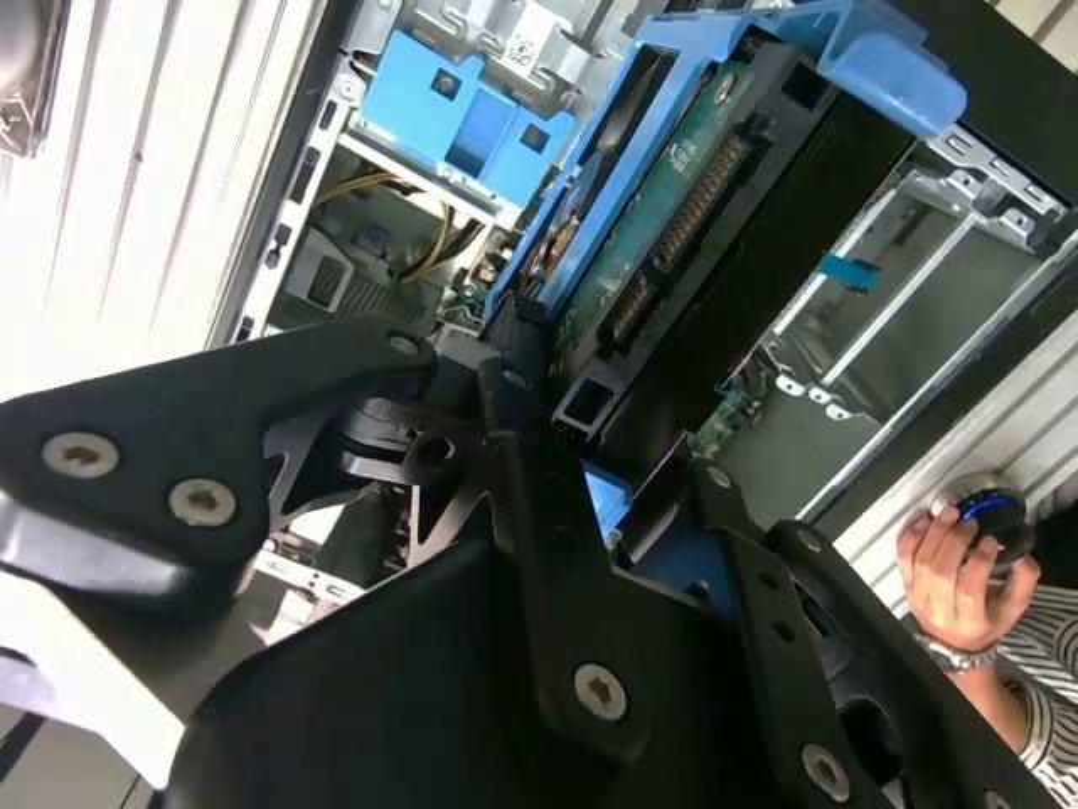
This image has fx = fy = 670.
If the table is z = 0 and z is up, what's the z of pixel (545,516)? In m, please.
0.412
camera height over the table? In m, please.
0.477
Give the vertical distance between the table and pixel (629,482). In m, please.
0.371
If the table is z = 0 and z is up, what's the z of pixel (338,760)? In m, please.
0.444
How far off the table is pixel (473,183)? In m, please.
0.165
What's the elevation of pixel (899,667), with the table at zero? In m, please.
0.412
